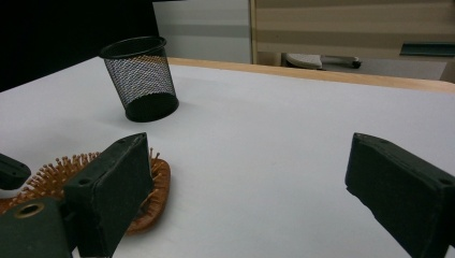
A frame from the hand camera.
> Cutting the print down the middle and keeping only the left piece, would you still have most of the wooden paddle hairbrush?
Yes.
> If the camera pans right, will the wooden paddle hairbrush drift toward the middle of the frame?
No.
